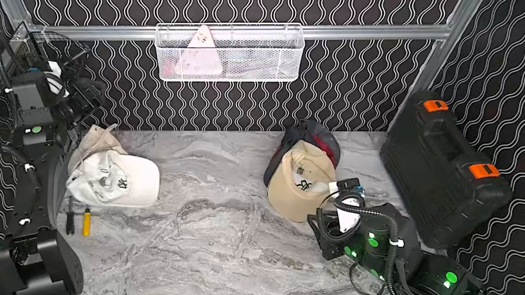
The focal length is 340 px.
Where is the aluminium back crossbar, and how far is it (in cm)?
(37, 32), 92.9 cm
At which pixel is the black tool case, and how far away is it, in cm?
(428, 154), 89.1 cm
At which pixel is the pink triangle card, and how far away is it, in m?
(191, 62), 0.893 m
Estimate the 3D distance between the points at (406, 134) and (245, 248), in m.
0.577
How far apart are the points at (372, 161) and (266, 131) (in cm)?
38.6
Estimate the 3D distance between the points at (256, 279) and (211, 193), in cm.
30.6
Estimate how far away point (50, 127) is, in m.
0.593
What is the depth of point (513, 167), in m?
0.745
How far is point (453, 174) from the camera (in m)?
0.807
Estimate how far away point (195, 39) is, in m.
0.902
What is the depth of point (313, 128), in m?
1.186
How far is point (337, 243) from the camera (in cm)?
60.0
